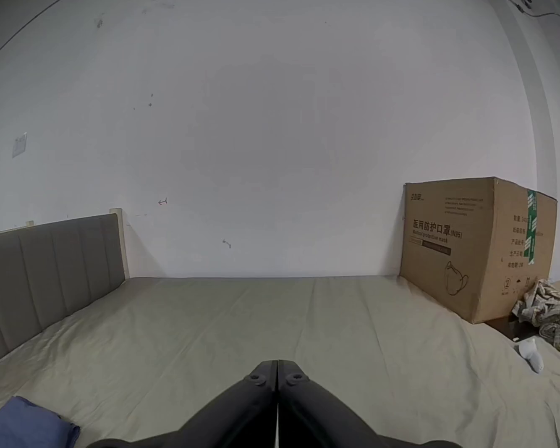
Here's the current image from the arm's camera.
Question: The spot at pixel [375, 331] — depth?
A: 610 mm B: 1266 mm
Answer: A: 610 mm

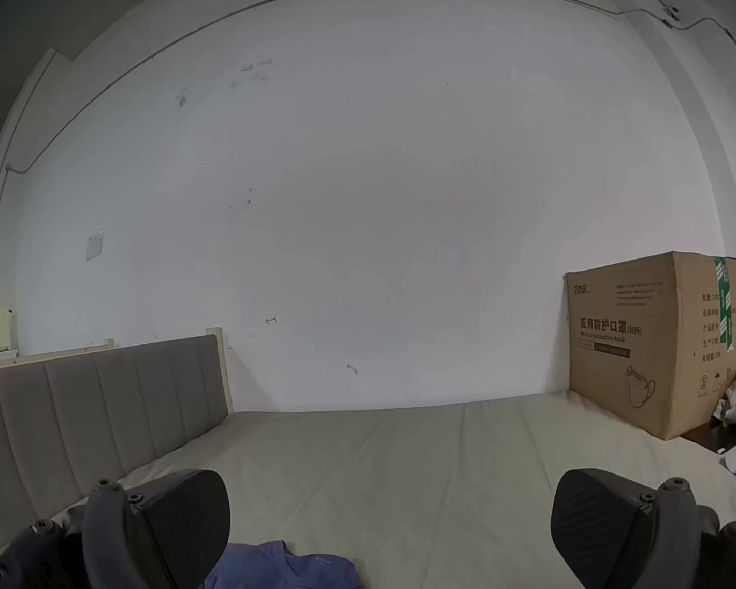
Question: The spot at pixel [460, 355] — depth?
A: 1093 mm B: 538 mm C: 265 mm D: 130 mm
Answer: A: 1093 mm

